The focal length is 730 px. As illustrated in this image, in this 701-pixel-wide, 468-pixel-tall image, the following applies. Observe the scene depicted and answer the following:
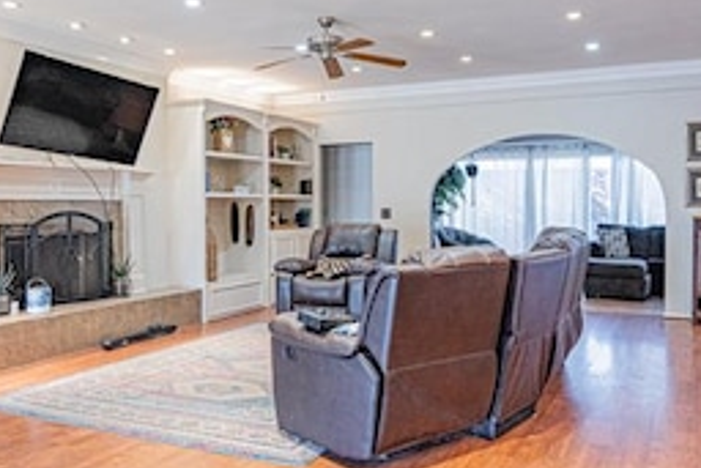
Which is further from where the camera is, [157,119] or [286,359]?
[157,119]

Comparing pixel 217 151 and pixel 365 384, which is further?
pixel 217 151

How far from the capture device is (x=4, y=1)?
5.23 metres

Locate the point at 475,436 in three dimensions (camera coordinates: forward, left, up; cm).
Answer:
(389, -65, -105)

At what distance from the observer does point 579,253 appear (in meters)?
5.00

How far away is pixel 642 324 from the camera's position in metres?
7.62

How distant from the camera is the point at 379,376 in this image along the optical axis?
3331 mm

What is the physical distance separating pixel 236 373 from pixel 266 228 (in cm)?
378

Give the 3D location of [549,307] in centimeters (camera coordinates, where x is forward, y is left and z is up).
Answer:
(423, -113, -42)

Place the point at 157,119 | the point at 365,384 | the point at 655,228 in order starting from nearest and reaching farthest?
the point at 365,384, the point at 157,119, the point at 655,228

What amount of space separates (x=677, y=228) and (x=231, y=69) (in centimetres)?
510

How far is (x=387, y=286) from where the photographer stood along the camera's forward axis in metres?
3.28

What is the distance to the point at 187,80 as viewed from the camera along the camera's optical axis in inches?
324

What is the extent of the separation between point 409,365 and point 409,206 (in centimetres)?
578

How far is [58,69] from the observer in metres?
5.96

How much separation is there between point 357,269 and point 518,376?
8.94 ft

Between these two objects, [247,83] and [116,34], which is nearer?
[116,34]

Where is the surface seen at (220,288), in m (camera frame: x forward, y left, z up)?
(7.85, 1.40, -0.57)

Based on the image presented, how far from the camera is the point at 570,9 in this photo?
215 inches

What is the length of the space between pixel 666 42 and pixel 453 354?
14.8 feet

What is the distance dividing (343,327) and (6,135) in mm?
3598

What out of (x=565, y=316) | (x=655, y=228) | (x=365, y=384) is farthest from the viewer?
(x=655, y=228)

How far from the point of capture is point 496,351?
3849 millimetres
